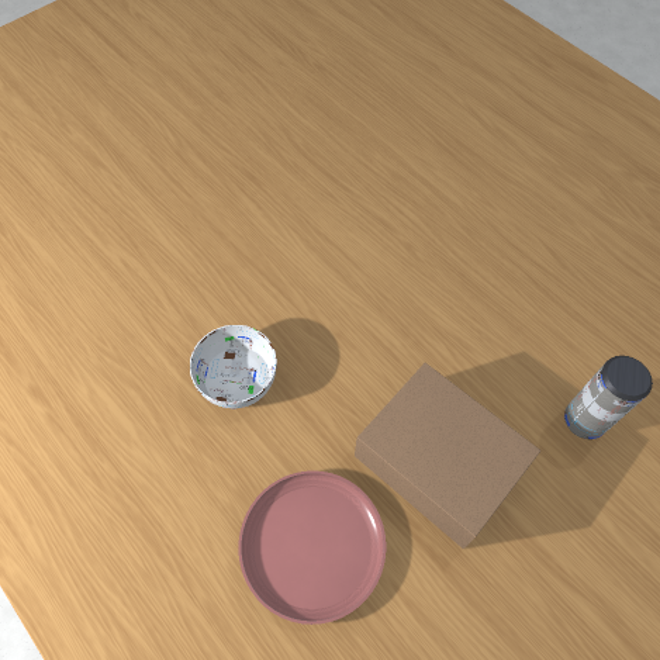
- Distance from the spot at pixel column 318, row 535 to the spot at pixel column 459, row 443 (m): 0.190
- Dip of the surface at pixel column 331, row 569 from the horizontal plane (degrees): 0
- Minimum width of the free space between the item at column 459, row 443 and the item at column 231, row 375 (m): 0.127
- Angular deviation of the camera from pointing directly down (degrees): 28
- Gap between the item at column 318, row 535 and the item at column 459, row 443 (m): 0.029
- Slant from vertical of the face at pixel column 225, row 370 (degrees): 90
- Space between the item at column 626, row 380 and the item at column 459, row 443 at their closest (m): 0.077
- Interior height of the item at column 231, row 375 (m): 0.042
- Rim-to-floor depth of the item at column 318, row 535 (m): 0.013
